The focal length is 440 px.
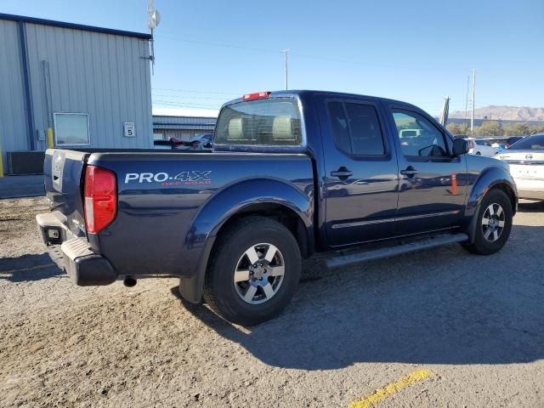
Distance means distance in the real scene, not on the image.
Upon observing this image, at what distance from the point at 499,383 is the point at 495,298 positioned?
61.6 inches

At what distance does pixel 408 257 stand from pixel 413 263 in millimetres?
235

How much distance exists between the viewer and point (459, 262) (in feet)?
17.7

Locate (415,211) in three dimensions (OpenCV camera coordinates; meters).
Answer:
(1.56, 0.08, 4.79)

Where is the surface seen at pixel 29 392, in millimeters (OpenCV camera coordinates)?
(-1470, 1141, 2670)

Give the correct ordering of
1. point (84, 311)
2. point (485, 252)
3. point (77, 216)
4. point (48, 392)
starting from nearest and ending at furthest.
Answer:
point (48, 392)
point (77, 216)
point (84, 311)
point (485, 252)

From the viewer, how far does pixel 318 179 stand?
12.8 ft

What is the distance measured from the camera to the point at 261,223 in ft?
11.7

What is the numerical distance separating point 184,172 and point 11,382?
1727 mm

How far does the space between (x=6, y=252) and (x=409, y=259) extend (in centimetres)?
507

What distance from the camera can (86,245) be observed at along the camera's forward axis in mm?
3119

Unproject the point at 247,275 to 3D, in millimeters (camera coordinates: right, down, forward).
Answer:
(-195, 578, 3545)

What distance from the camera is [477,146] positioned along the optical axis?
1033 inches

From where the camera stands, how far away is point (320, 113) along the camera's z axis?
4105mm

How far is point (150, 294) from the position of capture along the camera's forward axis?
14.1ft

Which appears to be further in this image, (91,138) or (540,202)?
(91,138)

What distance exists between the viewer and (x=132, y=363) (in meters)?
3.01

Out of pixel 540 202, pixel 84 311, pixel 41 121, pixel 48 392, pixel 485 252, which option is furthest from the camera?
pixel 41 121

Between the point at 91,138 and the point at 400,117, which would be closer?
the point at 400,117

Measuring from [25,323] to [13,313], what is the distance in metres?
0.29

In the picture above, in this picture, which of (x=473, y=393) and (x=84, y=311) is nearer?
(x=473, y=393)

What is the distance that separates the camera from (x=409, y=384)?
2809mm

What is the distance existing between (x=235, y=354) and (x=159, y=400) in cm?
70
